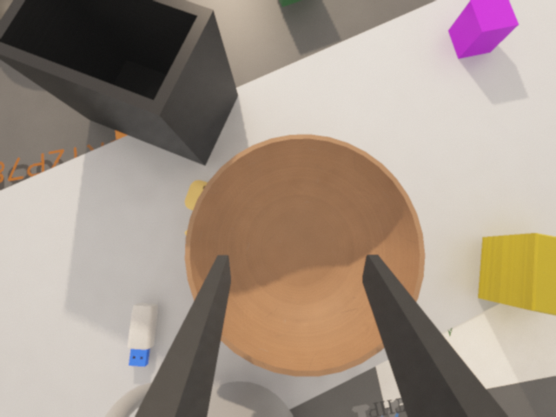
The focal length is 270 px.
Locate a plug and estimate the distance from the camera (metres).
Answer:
(142, 333), 0.186 metres

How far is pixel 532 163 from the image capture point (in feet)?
0.686

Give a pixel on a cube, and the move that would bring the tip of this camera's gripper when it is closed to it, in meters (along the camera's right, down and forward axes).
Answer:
(482, 27), offset (0.142, -0.163, 0.066)

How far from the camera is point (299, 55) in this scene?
9.06 inches

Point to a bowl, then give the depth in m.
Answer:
(303, 250), 0.198 m

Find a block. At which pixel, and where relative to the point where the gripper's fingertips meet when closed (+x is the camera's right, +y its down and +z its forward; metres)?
(519, 271), offset (0.138, 0.010, 0.031)

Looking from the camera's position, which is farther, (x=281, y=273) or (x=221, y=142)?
(x=221, y=142)

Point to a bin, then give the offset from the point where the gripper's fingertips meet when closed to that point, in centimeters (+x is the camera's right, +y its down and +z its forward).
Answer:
[130,62], offset (-13.5, -15.3, 9.7)

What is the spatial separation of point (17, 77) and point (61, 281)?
183mm

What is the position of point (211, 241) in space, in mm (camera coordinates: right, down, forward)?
(-44, 22, 178)

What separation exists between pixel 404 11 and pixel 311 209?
19.6cm

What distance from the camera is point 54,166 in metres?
0.219

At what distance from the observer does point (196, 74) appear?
6.05 inches

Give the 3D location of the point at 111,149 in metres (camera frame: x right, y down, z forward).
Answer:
(-0.137, -0.048, 0.219)

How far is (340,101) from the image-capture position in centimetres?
22.2

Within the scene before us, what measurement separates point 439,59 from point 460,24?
0.027m

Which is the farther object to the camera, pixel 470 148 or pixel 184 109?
pixel 470 148

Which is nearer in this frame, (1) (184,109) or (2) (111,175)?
(1) (184,109)

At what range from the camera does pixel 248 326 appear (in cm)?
16.8

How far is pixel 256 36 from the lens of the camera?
23.4 cm

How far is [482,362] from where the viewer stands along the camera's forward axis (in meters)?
0.187

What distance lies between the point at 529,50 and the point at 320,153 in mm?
212
